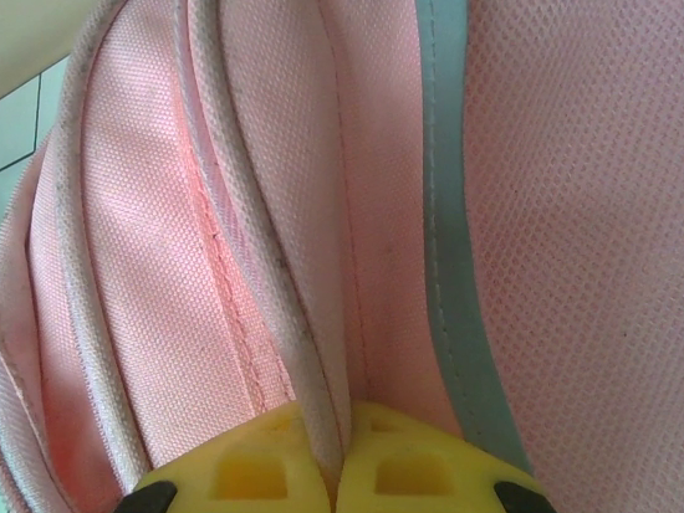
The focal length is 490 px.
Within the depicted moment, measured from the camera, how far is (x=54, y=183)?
0.325 feet

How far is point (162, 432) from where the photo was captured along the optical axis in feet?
0.310

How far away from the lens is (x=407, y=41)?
8.9cm

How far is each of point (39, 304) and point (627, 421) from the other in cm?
12.3

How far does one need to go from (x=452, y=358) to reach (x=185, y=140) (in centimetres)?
6.3

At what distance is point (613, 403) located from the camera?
8.8 cm

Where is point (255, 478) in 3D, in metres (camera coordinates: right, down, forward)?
(-0.013, 0.033, 0.072)

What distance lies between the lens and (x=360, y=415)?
8.2 cm

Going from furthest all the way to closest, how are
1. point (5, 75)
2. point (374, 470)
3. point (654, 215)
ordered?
1. point (5, 75)
2. point (654, 215)
3. point (374, 470)

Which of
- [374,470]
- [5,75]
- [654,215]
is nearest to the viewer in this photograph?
[374,470]

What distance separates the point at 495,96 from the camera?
89mm

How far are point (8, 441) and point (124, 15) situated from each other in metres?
0.094

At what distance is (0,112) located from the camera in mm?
567

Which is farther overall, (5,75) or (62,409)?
(5,75)

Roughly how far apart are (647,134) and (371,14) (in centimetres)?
5.4

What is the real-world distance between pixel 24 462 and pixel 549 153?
0.123 metres

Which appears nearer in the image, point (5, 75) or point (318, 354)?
point (318, 354)

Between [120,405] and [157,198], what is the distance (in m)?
0.041

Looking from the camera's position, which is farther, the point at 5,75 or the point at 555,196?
the point at 5,75

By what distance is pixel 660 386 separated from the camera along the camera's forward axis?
0.088m

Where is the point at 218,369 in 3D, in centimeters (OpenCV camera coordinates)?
(-2.3, 2.1, 9.1)

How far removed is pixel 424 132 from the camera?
3.52 inches

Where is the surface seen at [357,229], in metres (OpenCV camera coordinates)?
(0.003, -0.005, 0.092)
